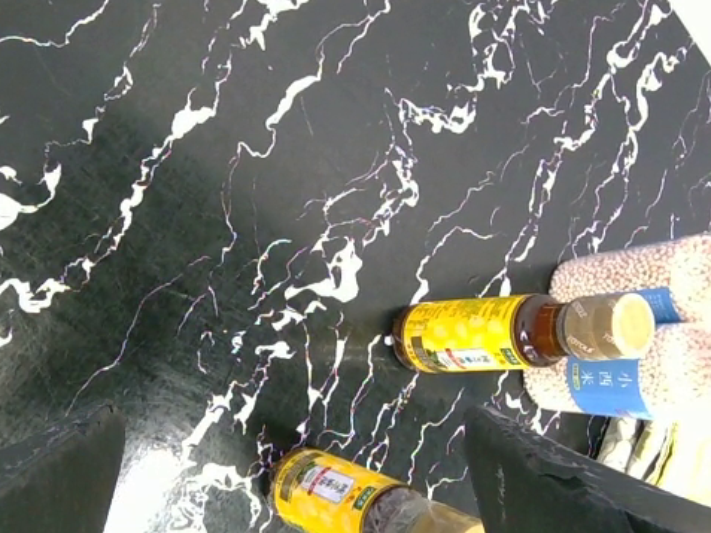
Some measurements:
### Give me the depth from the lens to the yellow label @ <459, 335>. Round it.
About 12 in.

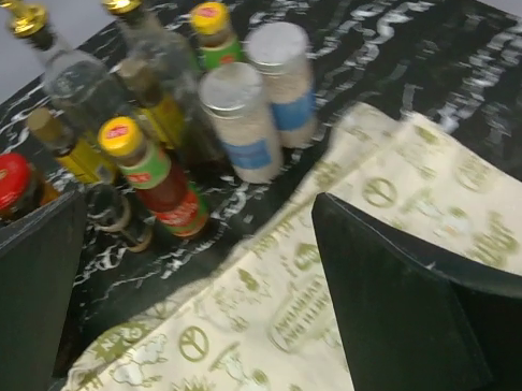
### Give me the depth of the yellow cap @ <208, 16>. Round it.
About 15 in.

